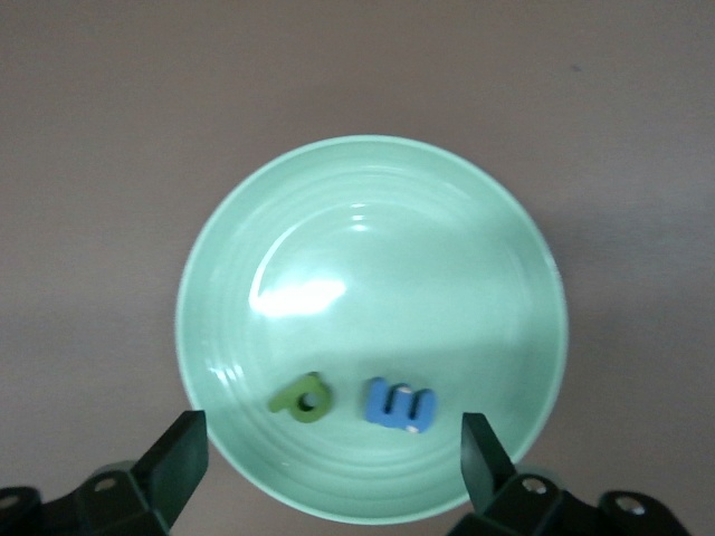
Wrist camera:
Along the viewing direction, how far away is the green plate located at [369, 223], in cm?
24.3
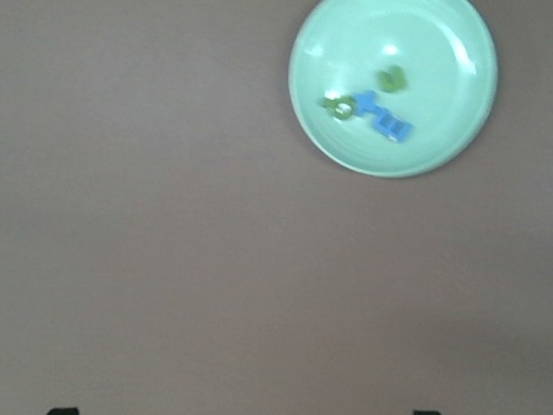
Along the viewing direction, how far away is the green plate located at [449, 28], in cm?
56.6
